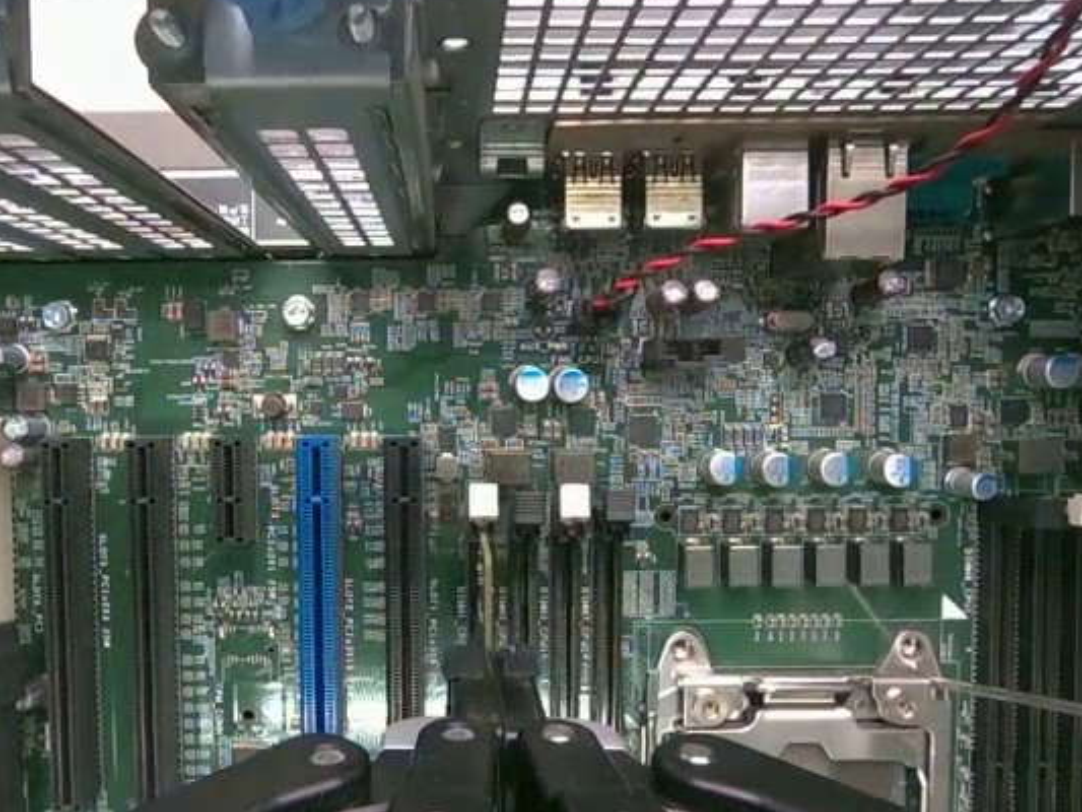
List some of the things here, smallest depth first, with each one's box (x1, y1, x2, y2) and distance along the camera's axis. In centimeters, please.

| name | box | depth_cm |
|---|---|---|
| metal ventilation grille | [258, 128, 394, 248] | 11.5 |
| silver capacitor | [808, 449, 851, 489] | 18.5 |
| silver capacitor | [749, 449, 794, 489] | 18.5 |
| silver capacitor | [867, 449, 916, 489] | 18.5 |
| silver capacitor | [698, 449, 739, 487] | 18.5 |
| black expansion slot | [211, 436, 258, 546] | 18.6 |
| blue expansion slot | [296, 436, 343, 735] | 18.7 |
| black memory slot | [384, 436, 428, 723] | 18.7 |
| black memory slot | [128, 438, 181, 800] | 18.8 |
| silver capacitor | [944, 467, 1001, 501] | 18.9 |
| black memory slot | [41, 438, 102, 810] | 19.1 |

